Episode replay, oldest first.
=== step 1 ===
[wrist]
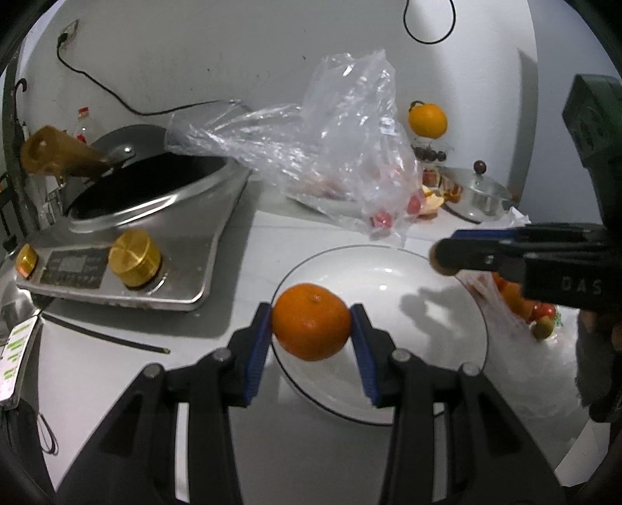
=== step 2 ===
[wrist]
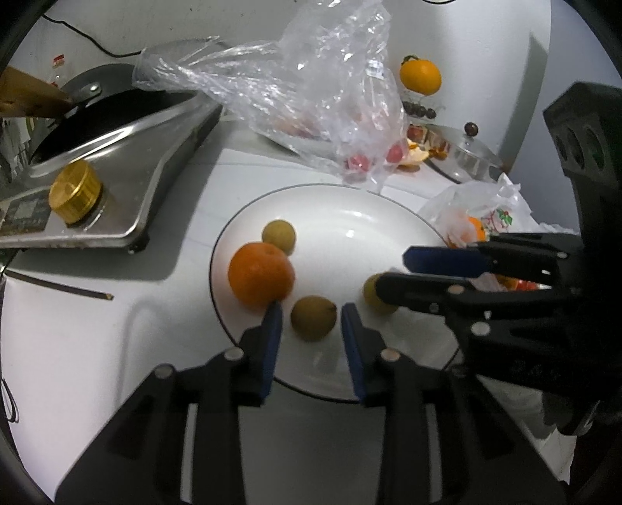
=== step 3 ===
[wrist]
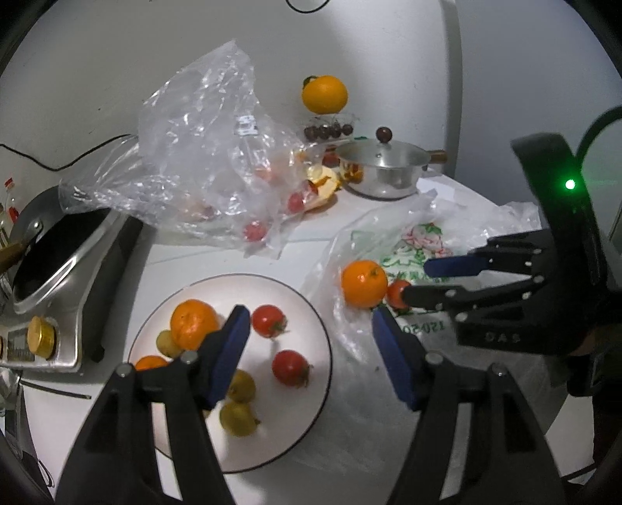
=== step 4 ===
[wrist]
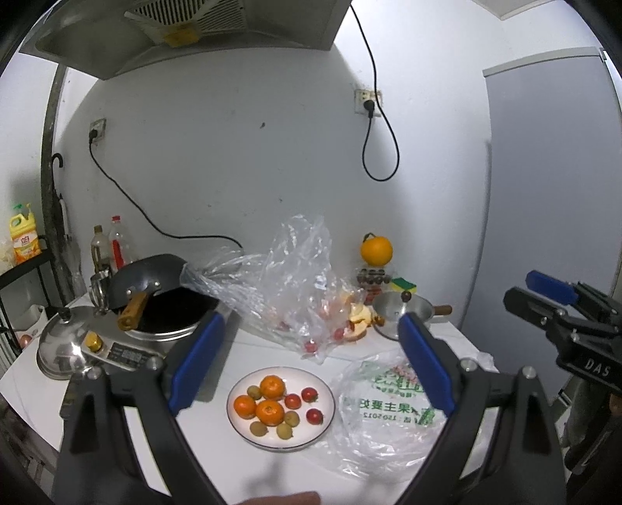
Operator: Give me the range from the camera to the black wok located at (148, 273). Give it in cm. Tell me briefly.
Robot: The camera is 47.8 cm from the black wok located at (148, 273).
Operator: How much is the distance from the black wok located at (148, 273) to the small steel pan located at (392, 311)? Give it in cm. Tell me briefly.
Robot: ~60.7 cm
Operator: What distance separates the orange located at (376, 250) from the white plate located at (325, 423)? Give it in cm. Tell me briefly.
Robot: The distance is about 48.1 cm.
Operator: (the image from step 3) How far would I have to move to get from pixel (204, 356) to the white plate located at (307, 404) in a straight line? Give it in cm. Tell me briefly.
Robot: I get 9.0 cm.
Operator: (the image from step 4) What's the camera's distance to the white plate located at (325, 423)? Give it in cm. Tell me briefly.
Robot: Looks like 29.6 cm.
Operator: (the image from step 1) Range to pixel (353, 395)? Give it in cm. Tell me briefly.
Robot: Its depth is about 13.5 cm.
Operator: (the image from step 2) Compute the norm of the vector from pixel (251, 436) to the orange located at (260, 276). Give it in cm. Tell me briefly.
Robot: Straight line: 8.8 cm.
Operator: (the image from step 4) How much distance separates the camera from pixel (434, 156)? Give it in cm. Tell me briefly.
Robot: That's 72.3 cm.
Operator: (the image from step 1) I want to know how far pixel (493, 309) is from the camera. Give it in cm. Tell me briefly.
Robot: Around 16.8 cm.
